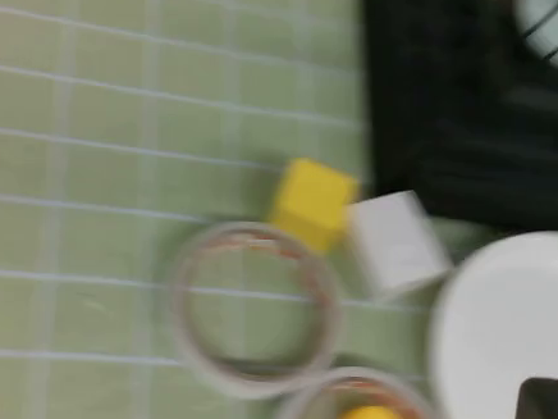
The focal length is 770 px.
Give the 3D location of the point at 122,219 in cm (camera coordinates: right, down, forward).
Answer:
(-8.9, 0.6, 43.7)

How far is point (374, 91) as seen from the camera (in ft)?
1.725

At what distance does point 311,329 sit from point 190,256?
8.0cm

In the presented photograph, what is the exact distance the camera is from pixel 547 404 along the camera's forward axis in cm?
10.0

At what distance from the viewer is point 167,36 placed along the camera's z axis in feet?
1.674

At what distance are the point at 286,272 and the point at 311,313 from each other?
28 millimetres

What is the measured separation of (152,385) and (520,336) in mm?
222

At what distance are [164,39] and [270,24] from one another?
7.8 cm

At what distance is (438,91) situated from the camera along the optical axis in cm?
50.9

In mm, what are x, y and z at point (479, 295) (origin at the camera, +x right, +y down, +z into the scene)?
(122, 52, 470)

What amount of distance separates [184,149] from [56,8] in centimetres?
12.4

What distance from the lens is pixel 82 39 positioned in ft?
1.605

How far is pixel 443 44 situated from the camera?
0.536 meters

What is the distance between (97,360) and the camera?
0.394 meters

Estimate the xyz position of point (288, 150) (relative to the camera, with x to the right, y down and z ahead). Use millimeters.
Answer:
(6, -37, 493)

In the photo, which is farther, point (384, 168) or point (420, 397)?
point (384, 168)

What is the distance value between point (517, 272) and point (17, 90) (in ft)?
1.062

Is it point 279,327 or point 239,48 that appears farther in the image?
point 239,48

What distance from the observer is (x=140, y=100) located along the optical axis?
47.9 centimetres

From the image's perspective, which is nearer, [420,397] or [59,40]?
[420,397]

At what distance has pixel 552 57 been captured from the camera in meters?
0.544
